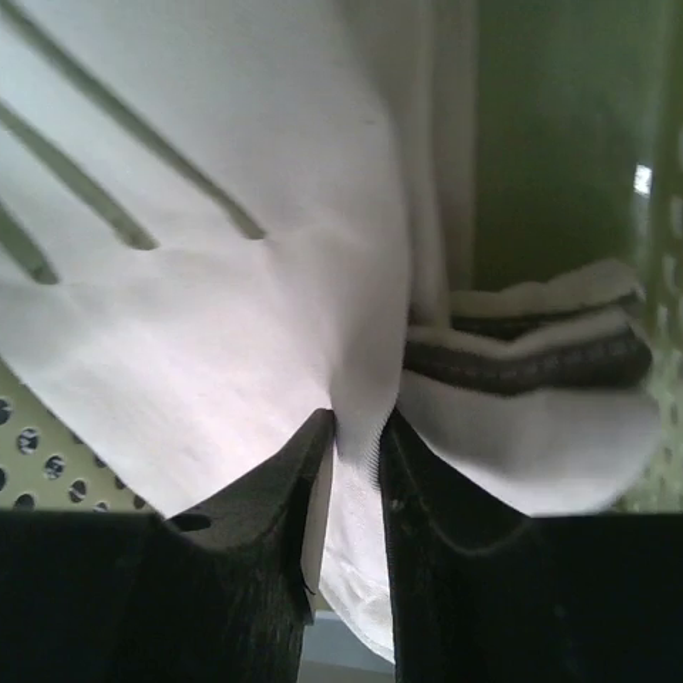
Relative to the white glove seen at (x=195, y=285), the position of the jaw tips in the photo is lower.
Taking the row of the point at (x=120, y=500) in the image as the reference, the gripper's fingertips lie above it.
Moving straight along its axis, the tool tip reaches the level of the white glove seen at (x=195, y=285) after 0.020 m.
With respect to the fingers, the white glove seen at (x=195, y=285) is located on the left.
